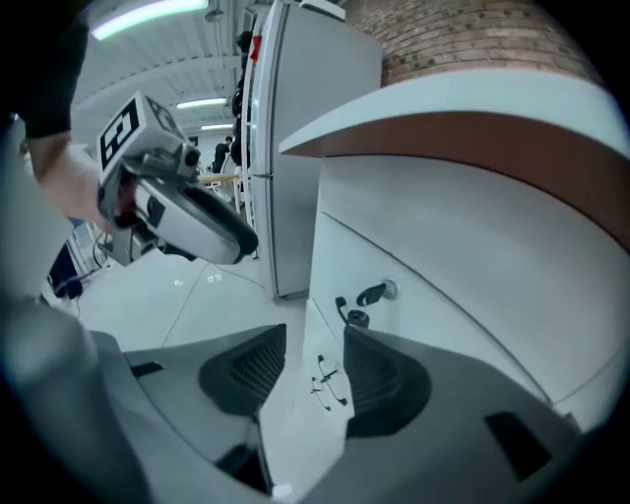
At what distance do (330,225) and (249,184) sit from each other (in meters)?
0.958

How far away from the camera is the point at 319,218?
0.231 meters

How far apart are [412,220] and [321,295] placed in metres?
0.206

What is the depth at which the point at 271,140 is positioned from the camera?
44.0 centimetres

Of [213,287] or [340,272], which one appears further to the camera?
[213,287]

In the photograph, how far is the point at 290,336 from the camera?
682mm

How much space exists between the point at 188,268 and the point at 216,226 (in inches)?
52.38

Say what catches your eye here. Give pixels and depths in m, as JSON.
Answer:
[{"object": "key", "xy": [374, 292], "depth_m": 0.117}]

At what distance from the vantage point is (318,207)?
230mm

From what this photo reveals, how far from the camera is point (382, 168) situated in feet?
0.350

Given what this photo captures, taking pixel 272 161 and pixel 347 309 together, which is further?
pixel 272 161

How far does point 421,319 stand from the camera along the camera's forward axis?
9.1 centimetres

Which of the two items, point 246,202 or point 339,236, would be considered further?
point 246,202

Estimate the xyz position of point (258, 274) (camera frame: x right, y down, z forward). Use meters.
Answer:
(-0.436, 0.154, 1.045)

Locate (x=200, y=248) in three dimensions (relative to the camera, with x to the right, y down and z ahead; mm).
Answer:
(-82, -3, 88)

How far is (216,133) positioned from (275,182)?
581.0cm

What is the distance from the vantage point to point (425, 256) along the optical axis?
8.8cm

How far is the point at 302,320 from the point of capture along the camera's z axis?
0.769 m
